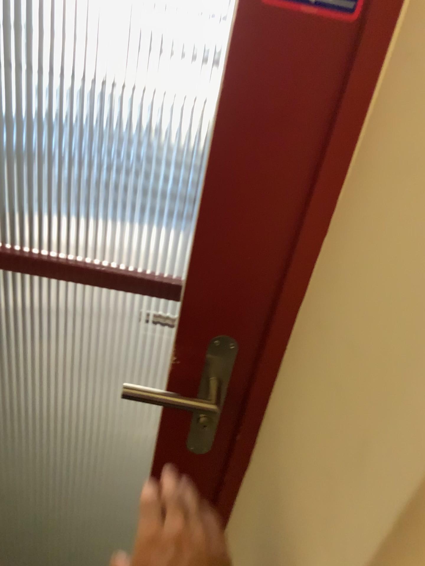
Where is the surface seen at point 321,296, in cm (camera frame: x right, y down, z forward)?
(11, 2, 49)

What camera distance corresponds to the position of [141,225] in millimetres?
1479

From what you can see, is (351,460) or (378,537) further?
(351,460)

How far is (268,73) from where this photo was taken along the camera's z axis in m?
0.46

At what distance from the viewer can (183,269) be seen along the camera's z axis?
4.20 ft

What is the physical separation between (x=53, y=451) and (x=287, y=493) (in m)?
1.42

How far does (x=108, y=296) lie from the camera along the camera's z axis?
2551 mm

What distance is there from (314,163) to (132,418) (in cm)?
156

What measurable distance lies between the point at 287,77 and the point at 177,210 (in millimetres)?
876

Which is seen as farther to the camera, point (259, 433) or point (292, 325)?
point (259, 433)

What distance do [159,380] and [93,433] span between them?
0.41 metres

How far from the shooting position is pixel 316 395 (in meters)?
0.44

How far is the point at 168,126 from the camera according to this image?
1.26 m

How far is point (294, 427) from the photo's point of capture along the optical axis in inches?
19.6

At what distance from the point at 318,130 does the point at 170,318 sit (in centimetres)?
164

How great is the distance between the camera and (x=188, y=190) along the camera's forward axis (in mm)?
1255

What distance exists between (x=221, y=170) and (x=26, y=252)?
0.32 m

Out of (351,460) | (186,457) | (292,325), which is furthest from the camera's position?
(186,457)

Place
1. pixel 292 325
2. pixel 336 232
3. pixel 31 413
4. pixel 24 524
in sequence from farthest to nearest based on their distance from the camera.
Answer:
pixel 31 413 > pixel 24 524 > pixel 292 325 > pixel 336 232

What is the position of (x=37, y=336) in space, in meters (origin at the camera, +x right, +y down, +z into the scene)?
(-0.80, 0.25, 2.15)

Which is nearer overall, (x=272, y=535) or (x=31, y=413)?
(x=272, y=535)

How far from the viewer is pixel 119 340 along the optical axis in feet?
7.32

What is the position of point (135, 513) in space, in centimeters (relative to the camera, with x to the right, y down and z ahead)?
(-26, 76, 153)
